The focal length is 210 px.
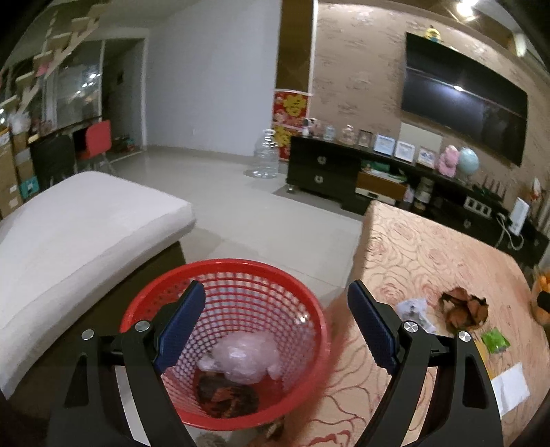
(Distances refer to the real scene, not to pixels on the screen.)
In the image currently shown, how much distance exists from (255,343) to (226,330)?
68 millimetres

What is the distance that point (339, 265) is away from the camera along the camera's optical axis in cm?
95.9

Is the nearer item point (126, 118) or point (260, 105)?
point (260, 105)

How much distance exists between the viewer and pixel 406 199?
1.366 meters

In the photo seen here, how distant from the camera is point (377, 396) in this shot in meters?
0.166

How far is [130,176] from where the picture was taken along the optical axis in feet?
6.210

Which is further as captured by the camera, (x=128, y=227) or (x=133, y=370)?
(x=128, y=227)

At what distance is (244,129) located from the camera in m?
2.020

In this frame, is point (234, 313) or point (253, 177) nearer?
point (234, 313)

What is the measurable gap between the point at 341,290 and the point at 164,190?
1513 mm

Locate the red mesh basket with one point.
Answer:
[309, 316]

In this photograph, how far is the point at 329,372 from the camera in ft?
0.658

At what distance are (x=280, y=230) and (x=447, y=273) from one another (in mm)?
901

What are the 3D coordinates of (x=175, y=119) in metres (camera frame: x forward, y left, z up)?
(2.378, 1.347, 1.480)

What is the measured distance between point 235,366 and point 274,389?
0.080 m

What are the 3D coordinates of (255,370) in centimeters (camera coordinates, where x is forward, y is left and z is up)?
(23.7, 2.6, -18.9)

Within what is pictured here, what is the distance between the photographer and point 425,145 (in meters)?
1.274

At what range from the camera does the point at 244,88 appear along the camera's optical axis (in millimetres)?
1780
